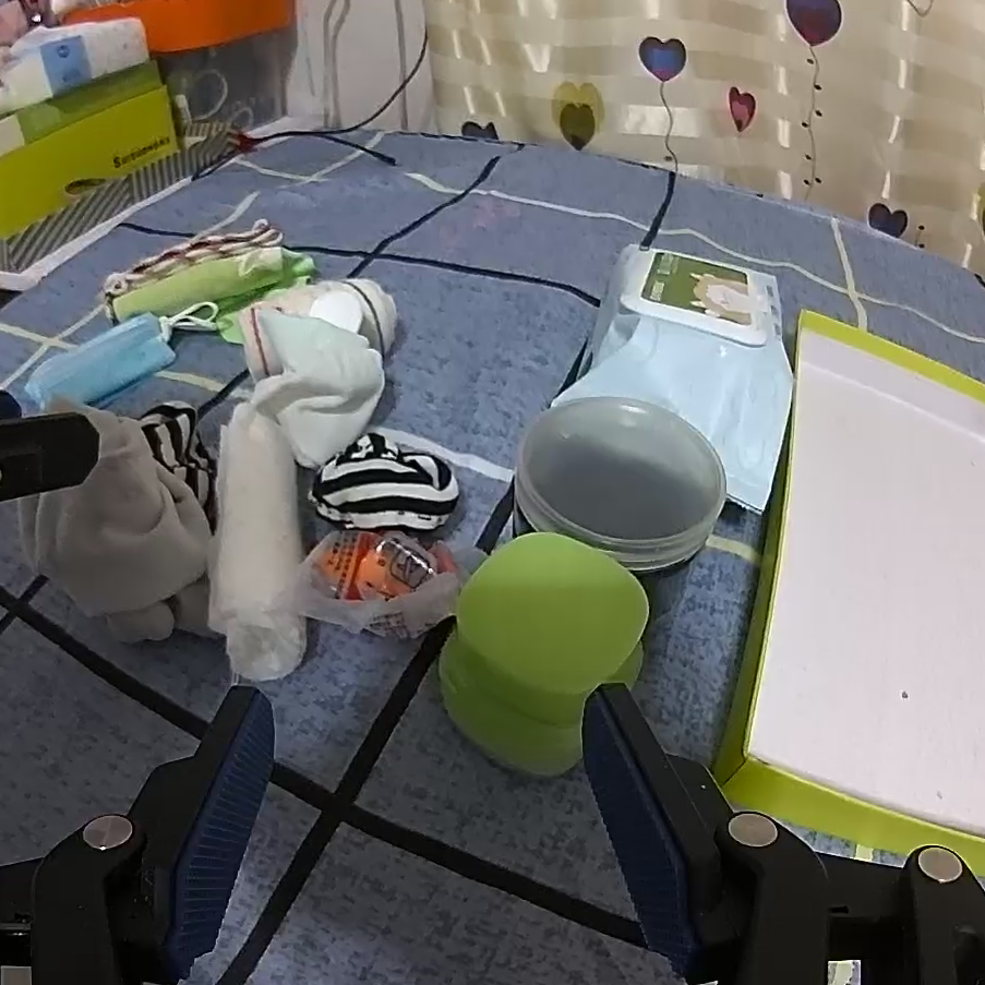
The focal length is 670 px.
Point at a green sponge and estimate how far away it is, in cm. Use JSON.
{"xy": [541, 648], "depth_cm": 16.7}
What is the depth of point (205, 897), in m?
0.07
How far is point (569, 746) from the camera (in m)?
0.18
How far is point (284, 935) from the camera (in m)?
0.17
